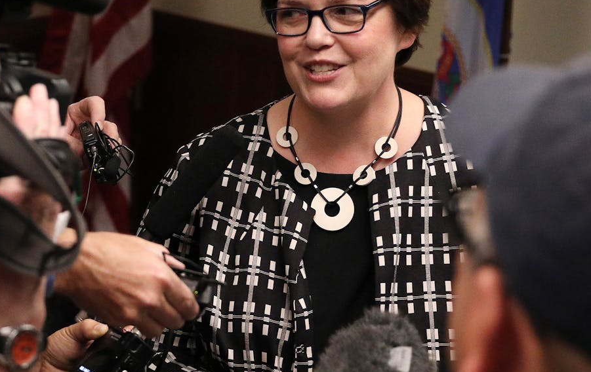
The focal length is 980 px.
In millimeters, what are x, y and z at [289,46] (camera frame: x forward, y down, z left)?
(1968, -280, 12)

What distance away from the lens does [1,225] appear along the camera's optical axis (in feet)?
2.84

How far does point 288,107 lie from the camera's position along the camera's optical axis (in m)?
2.07

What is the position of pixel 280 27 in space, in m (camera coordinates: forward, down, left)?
(1.99, -0.32, 0.03)

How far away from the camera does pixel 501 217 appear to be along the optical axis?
712 millimetres

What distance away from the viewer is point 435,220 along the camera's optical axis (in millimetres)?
1926

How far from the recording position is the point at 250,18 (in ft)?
13.0

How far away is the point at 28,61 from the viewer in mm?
1137

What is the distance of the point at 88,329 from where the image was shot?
162 centimetres

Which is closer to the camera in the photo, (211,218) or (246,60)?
(211,218)

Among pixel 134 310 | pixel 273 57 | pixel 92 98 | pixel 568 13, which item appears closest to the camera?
pixel 134 310

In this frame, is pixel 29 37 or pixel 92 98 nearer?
pixel 92 98

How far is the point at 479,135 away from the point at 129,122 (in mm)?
3639

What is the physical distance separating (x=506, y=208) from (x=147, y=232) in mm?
964

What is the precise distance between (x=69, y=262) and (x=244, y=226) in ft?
3.25

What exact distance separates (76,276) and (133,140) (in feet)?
10.6

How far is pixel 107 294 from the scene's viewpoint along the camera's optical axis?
4.18ft

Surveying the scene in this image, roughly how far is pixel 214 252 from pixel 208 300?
0.57 m

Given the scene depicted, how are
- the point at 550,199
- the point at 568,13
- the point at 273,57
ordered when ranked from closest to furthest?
the point at 550,199 < the point at 568,13 < the point at 273,57

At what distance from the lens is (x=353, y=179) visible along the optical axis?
1.96 meters

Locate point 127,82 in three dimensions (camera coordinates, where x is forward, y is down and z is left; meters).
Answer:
(3.88, -0.41, 0.67)

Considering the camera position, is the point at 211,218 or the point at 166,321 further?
the point at 211,218

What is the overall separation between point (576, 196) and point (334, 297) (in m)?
1.23
